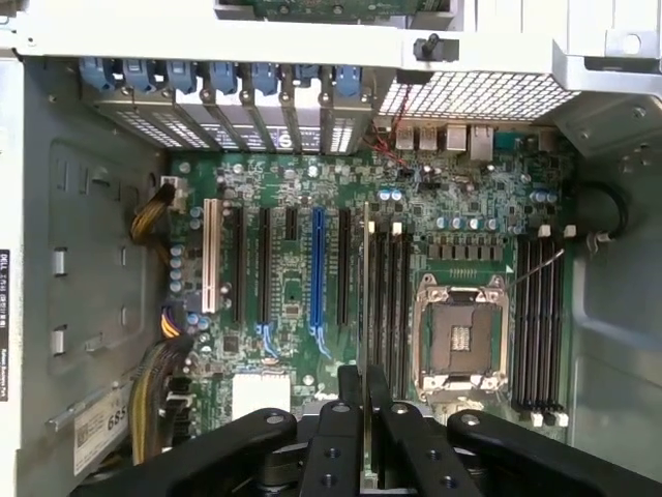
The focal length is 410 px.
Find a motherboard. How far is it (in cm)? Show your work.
Location: (316, 264)
Edges: (168, 290), (516, 276)
Apparent size = √((516 - 168)² + (290 - 276)²) = 348 px
Actual size ≈ 27.3 cm
Distance from the camera = focal length · actual size / apparent size = 410 · 27.3 / 348 = 32.2 cm
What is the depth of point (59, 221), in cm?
19.3
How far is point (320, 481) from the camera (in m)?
0.074
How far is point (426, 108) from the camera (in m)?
0.264
